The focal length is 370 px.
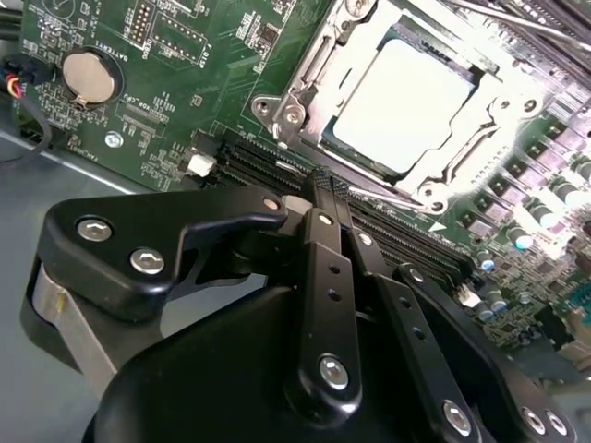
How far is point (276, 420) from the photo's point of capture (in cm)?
5.8

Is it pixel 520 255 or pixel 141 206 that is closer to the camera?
pixel 141 206

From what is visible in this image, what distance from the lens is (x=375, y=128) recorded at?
14.8 centimetres

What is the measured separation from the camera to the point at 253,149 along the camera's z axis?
0.161 metres

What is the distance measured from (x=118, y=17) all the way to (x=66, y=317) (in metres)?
0.119

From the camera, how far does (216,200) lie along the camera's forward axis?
0.101 m

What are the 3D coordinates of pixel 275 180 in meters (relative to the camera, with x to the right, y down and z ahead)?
(-0.008, -0.018, 0.169)

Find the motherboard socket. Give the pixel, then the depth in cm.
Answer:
(305, 69), 14.0 cm

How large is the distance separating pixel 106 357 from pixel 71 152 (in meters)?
0.138

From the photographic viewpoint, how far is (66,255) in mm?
67

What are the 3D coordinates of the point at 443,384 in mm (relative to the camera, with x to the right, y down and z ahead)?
(29, 32, 71)

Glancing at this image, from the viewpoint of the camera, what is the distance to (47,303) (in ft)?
0.244

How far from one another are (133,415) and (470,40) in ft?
0.502

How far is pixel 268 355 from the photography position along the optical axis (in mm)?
69

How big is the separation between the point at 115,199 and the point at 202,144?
0.222 feet

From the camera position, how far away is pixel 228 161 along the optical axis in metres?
0.160

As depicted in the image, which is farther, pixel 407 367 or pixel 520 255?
pixel 520 255

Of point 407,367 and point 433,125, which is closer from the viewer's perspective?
point 407,367
